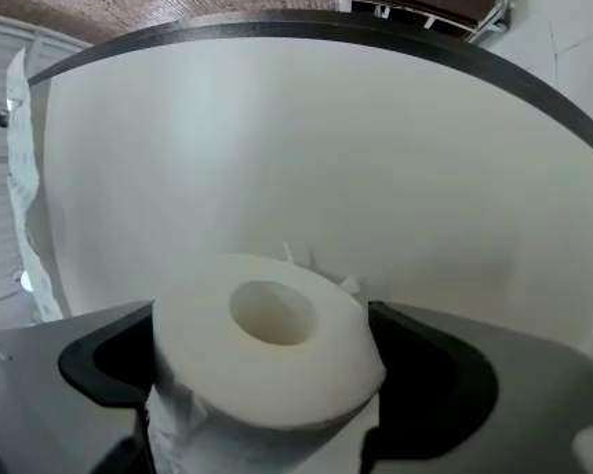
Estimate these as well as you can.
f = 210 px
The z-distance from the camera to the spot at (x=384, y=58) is 9.7 cm.
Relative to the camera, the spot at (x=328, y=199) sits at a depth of 13.1 cm.
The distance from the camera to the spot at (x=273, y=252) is 15.1 cm.
